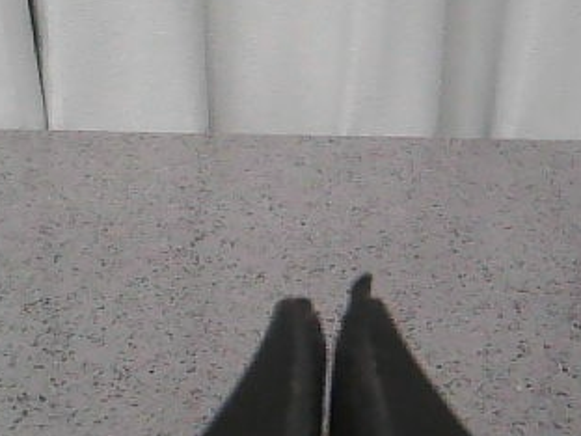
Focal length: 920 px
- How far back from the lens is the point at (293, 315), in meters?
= 0.106
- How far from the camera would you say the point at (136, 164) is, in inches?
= 22.8
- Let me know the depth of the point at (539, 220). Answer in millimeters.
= 549
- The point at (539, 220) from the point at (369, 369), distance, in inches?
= 18.7
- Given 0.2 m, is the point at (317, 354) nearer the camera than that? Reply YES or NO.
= YES
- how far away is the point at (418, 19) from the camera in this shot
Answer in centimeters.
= 58.2
